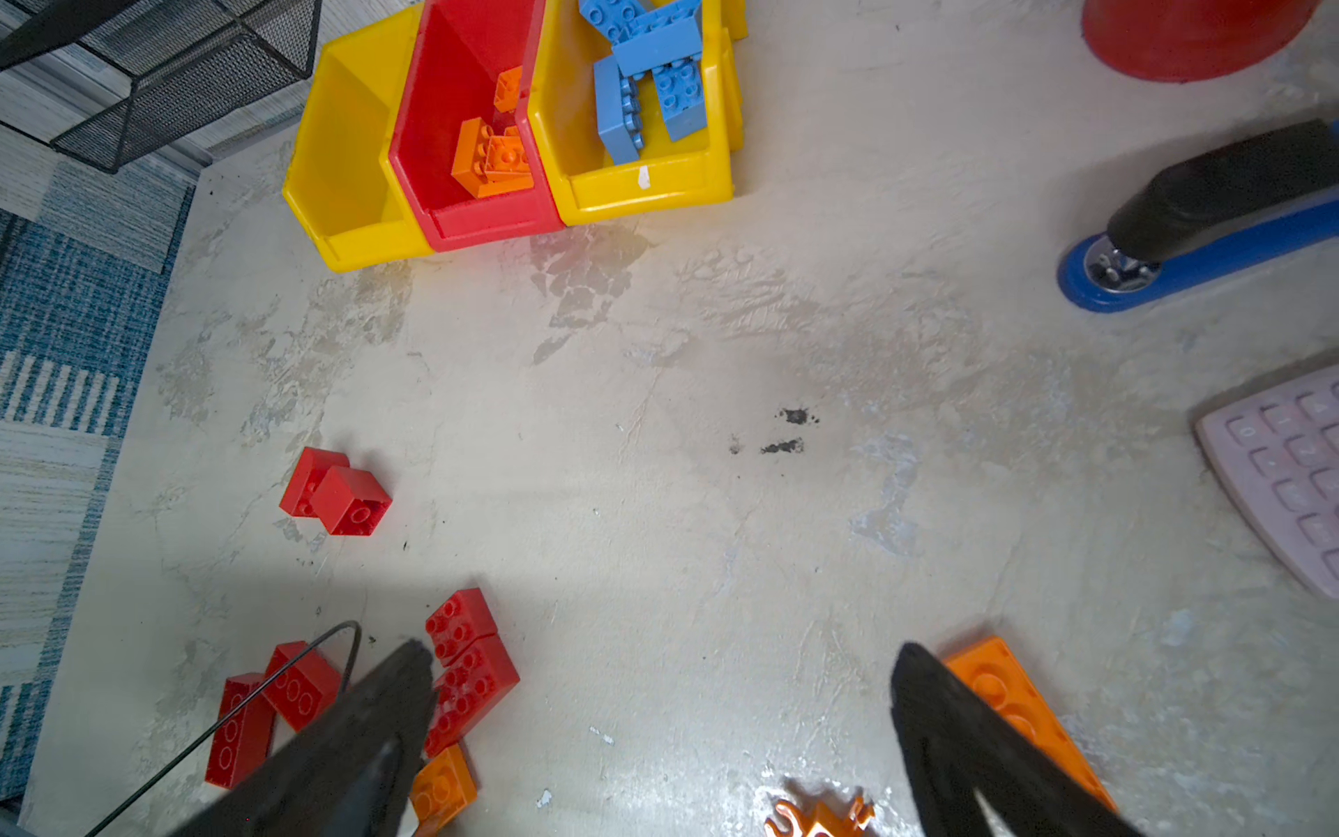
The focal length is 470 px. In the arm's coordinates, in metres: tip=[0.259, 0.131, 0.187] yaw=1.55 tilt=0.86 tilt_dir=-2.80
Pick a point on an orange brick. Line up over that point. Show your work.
Orange brick: at (987, 667)
Going straight down, the gripper lands at: (781, 616)
Error right in the image ≈ 0.087 m
Error up in the image ≈ -0.016 m
Image right, in the arm's axes = (cos(yaw), sin(yaw)) = (cos(1.55), sin(1.55)) = (0.021, 1.000)
Image up, in the arm's axes = (-sin(yaw), cos(yaw)) = (-1.000, 0.021)
Move = error right · image right + error up · image up = 0.087 · (0.021, 1.000) + (-0.016) · (-1.000, 0.021) = (0.018, 0.087) m
New position = tip + move = (0.259, 0.131) + (0.018, 0.087) = (0.277, 0.218) m
Distance to move = √(0.018² + 0.087²) = 0.089 m
Lined up before moving (within 0.02 m)? 0.089 ≥ 0.02, so no
